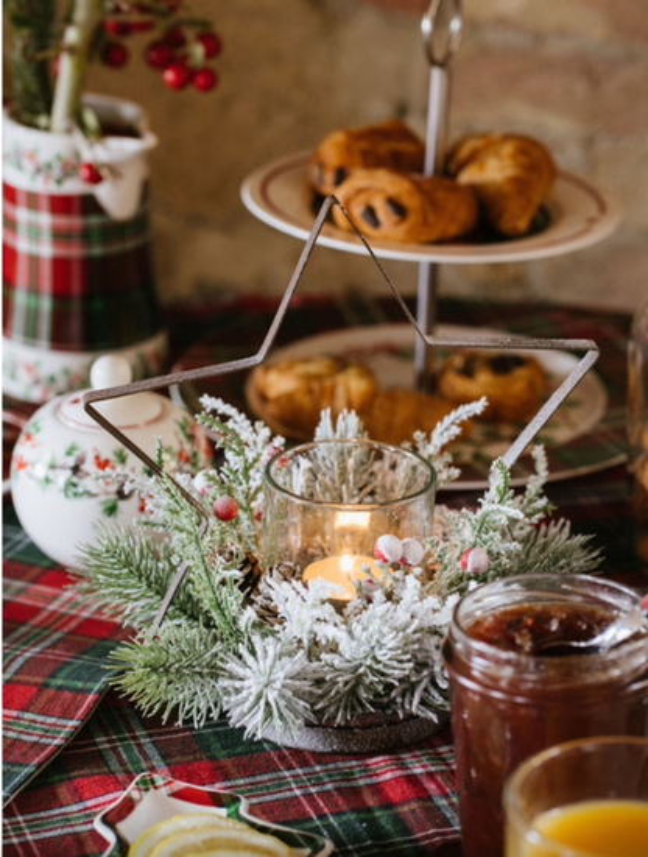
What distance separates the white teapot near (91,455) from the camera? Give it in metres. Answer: The depth is 0.971 metres.
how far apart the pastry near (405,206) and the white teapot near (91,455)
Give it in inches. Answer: They're about 11.1 inches apart.
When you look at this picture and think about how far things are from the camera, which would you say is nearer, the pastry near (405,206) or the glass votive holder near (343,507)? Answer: The glass votive holder, I think.
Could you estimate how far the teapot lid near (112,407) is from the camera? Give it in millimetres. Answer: Roughly 976 millimetres.
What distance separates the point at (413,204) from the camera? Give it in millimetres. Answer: Close to 1100 millimetres.
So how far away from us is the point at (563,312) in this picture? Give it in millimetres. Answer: About 1411 millimetres.
